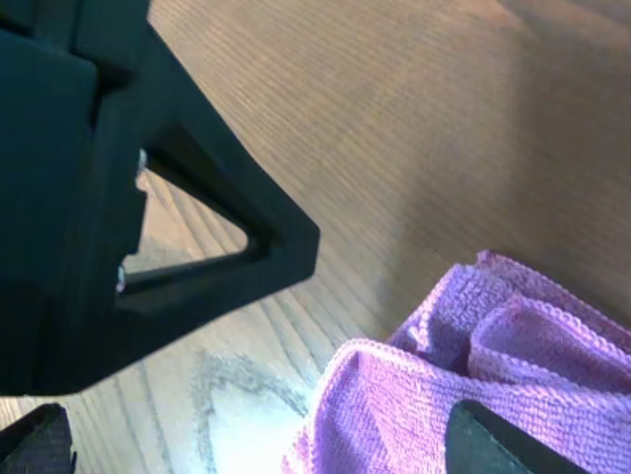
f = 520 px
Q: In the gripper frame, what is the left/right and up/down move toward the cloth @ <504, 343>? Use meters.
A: Right: 0.081 m; down: 0.024 m.
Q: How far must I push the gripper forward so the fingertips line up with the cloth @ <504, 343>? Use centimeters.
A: Roughly 6.7 cm.
